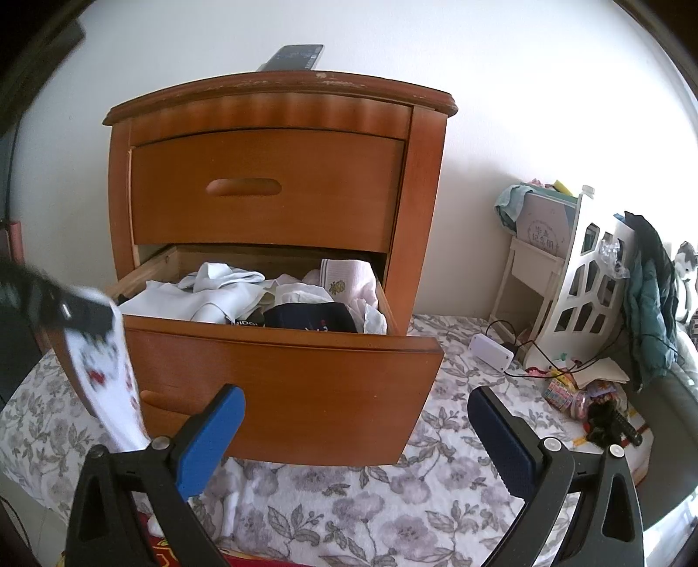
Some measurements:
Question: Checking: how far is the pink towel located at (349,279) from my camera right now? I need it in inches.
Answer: 12.6in

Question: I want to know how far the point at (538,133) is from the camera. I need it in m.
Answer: 0.563m

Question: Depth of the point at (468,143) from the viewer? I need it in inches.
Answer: 23.4in

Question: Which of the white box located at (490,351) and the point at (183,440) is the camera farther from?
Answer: the white box located at (490,351)

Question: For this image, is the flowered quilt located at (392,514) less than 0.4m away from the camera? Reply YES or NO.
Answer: YES

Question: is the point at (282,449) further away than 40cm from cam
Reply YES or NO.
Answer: NO

